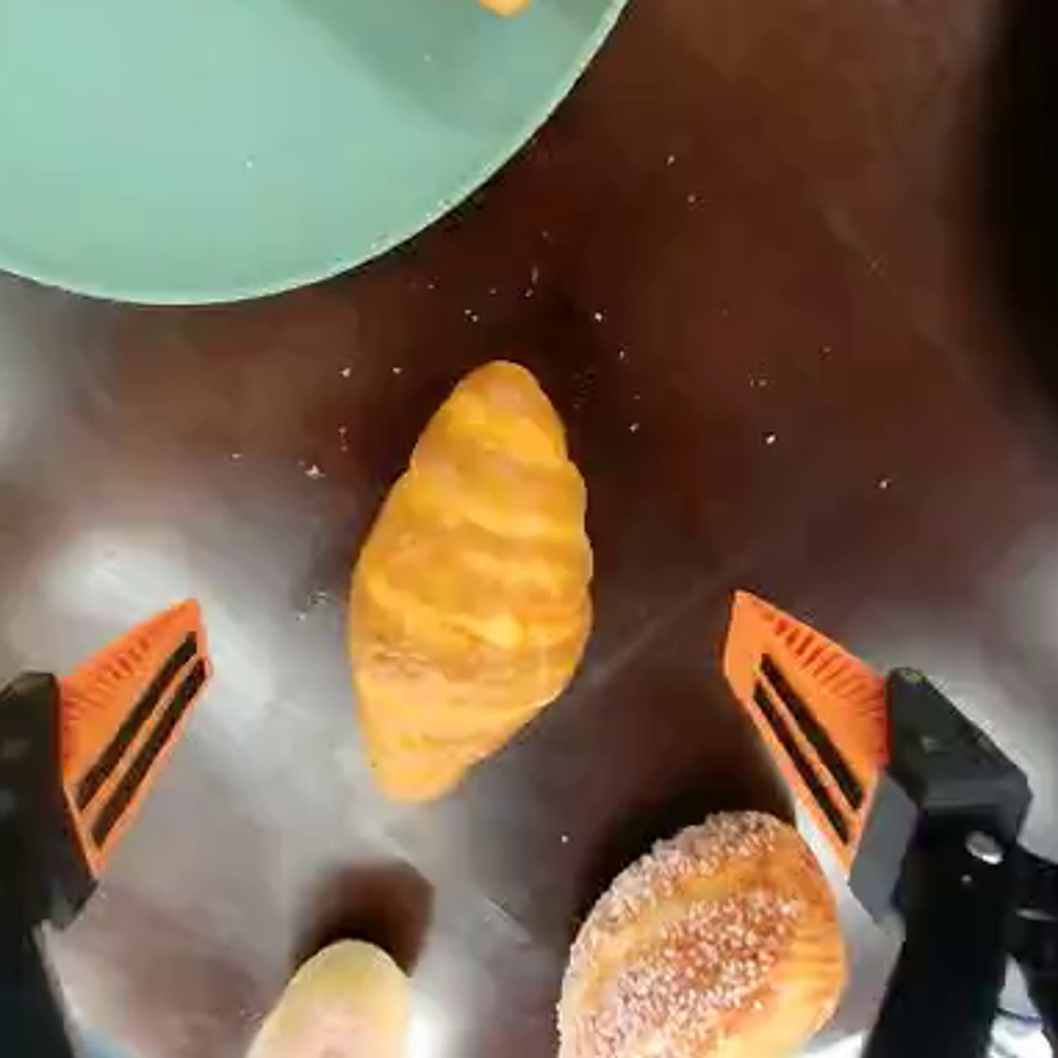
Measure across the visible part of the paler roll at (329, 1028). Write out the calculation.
Physical size: about 5.9 cm
Edges: (258, 1028), (408, 1028)
Size in the image = 408 - 258 = 150 px
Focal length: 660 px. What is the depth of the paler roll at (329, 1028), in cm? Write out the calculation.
Distance from the camera = focal length * physical size / size in the image = 660 * 5.9 / 150 = 26.0 cm
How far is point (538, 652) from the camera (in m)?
0.175
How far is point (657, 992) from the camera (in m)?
0.199
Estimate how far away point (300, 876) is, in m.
0.273
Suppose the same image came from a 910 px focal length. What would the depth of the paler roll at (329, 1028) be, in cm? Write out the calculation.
Distance from the camera = focal length * physical size / size in the image = 910 * 5.9 / 150 = 35.8 cm
